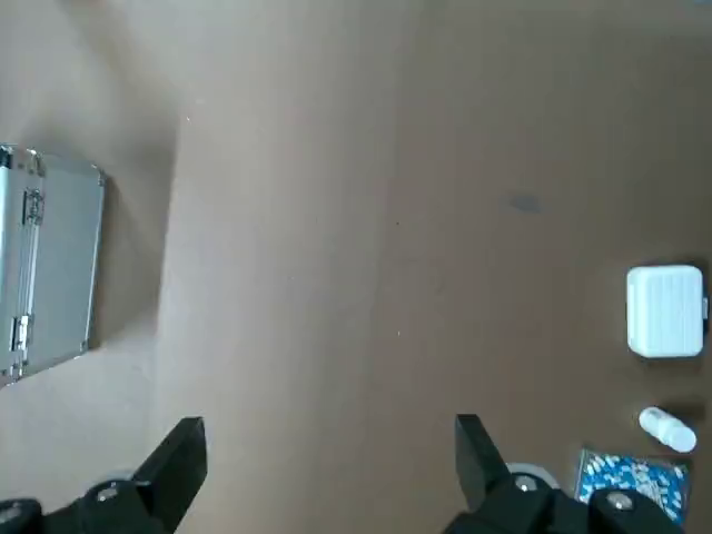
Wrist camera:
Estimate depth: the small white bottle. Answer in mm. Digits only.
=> 509
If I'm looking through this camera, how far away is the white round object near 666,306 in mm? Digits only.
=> 503
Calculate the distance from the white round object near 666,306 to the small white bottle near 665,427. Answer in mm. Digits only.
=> 145
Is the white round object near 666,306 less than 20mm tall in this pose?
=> Nope.
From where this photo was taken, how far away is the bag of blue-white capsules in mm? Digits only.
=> 543
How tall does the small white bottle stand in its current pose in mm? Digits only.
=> 56
